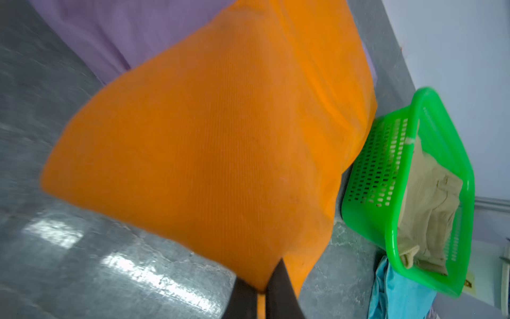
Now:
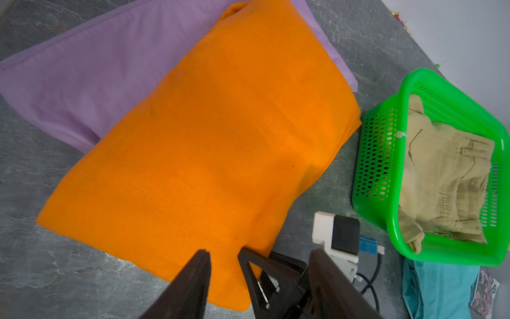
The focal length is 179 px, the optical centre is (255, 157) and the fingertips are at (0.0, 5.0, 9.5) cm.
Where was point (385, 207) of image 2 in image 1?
[384, 214]
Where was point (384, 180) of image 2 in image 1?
[384, 187]
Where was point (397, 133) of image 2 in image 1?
[406, 140]
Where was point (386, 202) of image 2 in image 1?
[385, 209]
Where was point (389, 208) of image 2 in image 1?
[390, 215]
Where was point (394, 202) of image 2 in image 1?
[395, 210]
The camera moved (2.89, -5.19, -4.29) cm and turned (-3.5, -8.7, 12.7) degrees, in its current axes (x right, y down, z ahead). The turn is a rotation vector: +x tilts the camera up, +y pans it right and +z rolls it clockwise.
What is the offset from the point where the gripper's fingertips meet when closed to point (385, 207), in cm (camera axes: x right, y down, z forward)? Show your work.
Match in image 1: (384, 214)
Lens distortion: small
Without the rotation = (384, 214) rotated by (3.5, 8.7, -12.7) degrees = (438, 173)
Parallax in x = 438 - 385 = 53 px
Pixels from centre = 438 - 255 = 183 px
Depth = (focal length × move right - pixels from centre × move ahead) / parallax = (179 × 2.89 - 183 × (-4.29)) / 53 = (517.31 - (-785.07)) / 53 = 1302.38 / 53 = 24.6 cm
Right of the camera ≈ 17.9 cm
Down from the camera ≈ 6.5 cm
From the fingertips = (right, down, depth) - fingertips = (17.9, 6.5, 24.6) - (0.0, 5.0, 9.5) = (17.9, 1.5, 15.1) cm
Between the fingers? no
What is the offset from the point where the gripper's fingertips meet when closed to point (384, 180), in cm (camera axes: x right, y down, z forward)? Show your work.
Match in image 1: (384, 187)
Lens distortion: small
Without the rotation = (384, 187) rotated by (3.5, 8.7, -12.7) degrees = (433, 143)
Parallax in x = 433 - 384 = 49 px
Pixels from centre = 433 - 255 = 178 px
Depth = (focal length × move right - pixels from centre × move ahead) / parallax = (179 × 2.89 - 178 × (-4.29)) / 49 = (517.31 - (-763.62)) / 49 = 1280.93 / 49 = 26.1 cm
Right of the camera ≈ 18.8 cm
Down from the camera ≈ 3.2 cm
From the fingertips = (right, down, depth) - fingertips = (18.8, 3.2, 26.1) - (0.0, 5.0, 9.5) = (18.8, -1.8, 16.6) cm
Between the fingers? no
